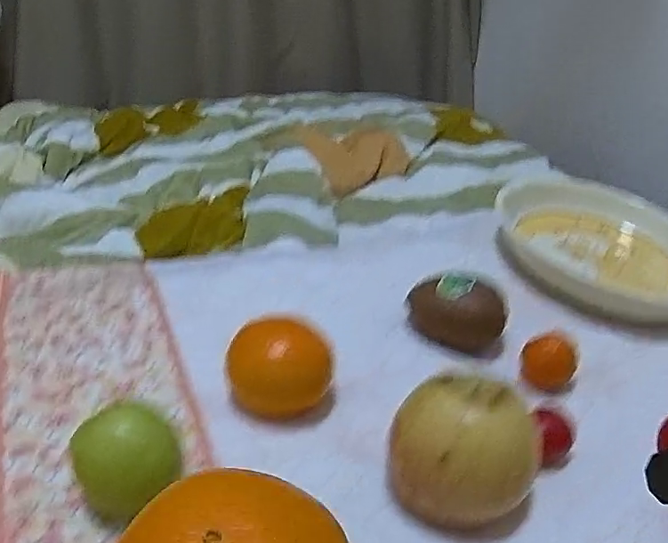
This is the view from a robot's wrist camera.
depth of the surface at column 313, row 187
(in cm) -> 96.4 cm
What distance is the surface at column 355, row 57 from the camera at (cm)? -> 166.3 cm
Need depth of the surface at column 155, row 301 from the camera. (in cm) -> 43.4 cm
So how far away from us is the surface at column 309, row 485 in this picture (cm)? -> 30.7 cm
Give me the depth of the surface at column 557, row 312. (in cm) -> 45.7 cm
